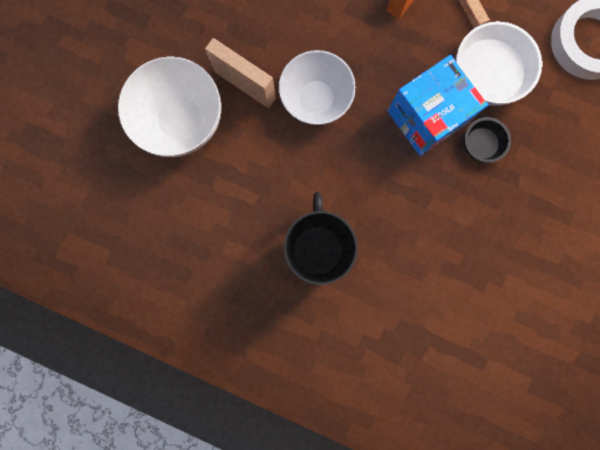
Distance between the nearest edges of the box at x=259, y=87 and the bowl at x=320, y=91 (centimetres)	0.7
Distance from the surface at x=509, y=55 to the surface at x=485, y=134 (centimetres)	12.2
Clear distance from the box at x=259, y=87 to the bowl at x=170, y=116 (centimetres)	1.8
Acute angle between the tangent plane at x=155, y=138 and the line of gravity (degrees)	51
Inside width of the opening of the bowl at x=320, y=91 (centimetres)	9.9
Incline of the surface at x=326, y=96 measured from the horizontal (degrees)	1
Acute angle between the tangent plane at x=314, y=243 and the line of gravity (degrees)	90
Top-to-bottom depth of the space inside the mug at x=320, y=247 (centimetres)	10.0
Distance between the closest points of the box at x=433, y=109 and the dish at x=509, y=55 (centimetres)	1.7
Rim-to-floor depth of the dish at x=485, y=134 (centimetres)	1.8
